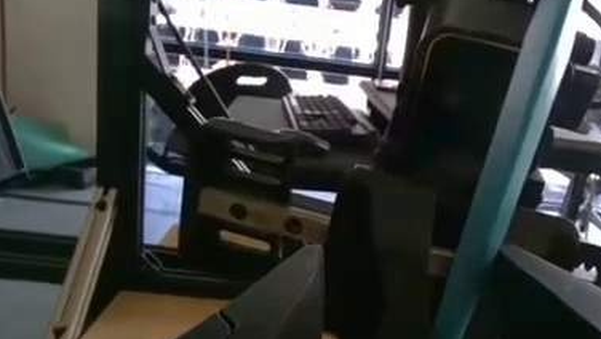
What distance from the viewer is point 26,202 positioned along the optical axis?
3.008 metres

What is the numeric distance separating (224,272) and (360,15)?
10.714 feet

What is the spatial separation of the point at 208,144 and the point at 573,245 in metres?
0.127

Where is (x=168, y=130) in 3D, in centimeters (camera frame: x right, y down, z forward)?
(-13.3, -4.0, 55.4)

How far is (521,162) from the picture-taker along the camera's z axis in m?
0.094

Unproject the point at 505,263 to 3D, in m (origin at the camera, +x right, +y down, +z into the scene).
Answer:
(0.038, 0.018, 0.093)

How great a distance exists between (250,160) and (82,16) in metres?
3.477

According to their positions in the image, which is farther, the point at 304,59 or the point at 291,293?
the point at 304,59

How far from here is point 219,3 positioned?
3333 millimetres

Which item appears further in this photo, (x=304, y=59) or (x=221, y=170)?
(x=304, y=59)

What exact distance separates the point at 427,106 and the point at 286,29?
326.0cm

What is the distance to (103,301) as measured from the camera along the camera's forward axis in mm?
523

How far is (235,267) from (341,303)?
0.055 meters

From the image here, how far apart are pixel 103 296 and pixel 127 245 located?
53mm

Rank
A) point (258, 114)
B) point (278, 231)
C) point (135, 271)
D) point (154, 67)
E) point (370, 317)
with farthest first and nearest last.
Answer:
point (258, 114)
point (135, 271)
point (154, 67)
point (278, 231)
point (370, 317)

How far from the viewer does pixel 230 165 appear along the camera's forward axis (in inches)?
7.72

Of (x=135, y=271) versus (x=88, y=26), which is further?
(x=88, y=26)

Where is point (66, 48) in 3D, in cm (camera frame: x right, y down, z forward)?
(-141.0, -73.5, 334.8)

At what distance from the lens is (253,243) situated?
203 millimetres

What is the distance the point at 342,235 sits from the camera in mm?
164

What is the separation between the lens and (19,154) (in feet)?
10.566

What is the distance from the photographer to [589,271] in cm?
16.9

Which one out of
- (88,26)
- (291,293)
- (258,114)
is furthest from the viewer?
(88,26)
